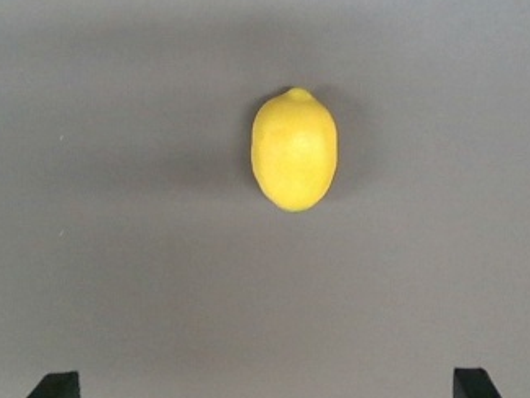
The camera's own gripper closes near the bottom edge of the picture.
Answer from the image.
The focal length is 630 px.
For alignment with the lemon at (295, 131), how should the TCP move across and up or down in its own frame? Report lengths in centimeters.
Go 0.4 centimeters right and 4.1 centimeters up.
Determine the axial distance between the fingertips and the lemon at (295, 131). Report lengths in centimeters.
The lemon at (295, 131): 28.1 centimeters.
